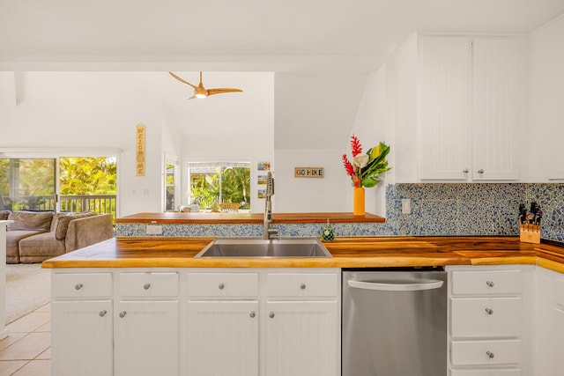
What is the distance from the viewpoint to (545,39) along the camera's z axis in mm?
2023

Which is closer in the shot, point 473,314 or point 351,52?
point 473,314

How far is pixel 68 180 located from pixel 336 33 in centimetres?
718

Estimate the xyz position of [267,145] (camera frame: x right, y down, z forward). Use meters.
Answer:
(-0.40, -1.17, 8.41)

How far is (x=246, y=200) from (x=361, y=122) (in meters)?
5.81

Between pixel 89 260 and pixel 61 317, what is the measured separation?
33 cm

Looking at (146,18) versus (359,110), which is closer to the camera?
(146,18)

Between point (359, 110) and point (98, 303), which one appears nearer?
point (98, 303)

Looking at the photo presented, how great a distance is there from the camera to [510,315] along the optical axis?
68.7 inches

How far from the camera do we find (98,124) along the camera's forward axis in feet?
22.4

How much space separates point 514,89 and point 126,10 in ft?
8.54

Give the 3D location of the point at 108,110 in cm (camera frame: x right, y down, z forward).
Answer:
(-390, -175, 684)

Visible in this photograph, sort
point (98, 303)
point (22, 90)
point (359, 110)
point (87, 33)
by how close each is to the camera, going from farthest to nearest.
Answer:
point (22, 90), point (359, 110), point (87, 33), point (98, 303)

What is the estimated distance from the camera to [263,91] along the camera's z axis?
6.83 m

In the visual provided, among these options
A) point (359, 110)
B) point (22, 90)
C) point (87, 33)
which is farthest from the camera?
point (22, 90)

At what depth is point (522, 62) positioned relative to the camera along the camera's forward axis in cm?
212

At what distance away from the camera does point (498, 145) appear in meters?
2.13

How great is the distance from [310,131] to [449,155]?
1.80m

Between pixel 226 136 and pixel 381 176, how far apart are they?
633cm

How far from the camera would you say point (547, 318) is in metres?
1.68

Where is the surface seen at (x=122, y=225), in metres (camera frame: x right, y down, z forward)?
(-1.24, 0.30, 2.37)

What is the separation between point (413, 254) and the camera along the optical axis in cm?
183

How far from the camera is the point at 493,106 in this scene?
6.97 feet
